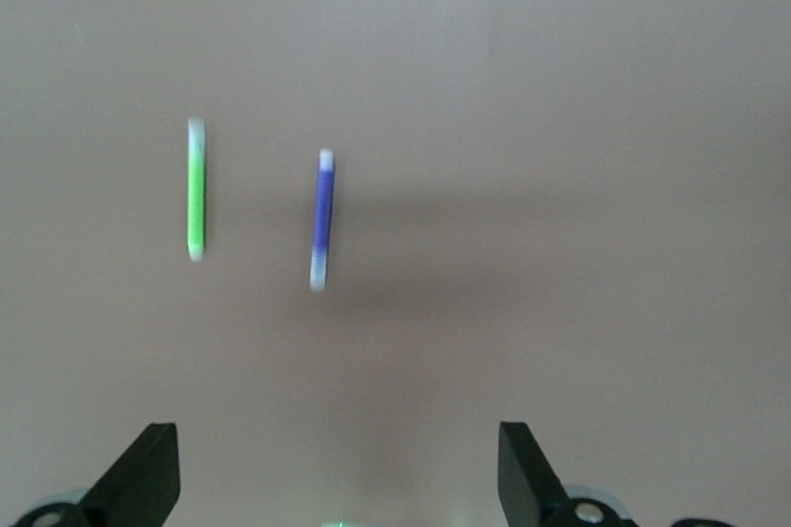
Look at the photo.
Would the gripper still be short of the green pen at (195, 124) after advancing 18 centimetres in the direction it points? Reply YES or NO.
YES
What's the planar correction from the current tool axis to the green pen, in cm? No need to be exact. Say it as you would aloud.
left: sixteen centimetres and up: thirteen centimetres
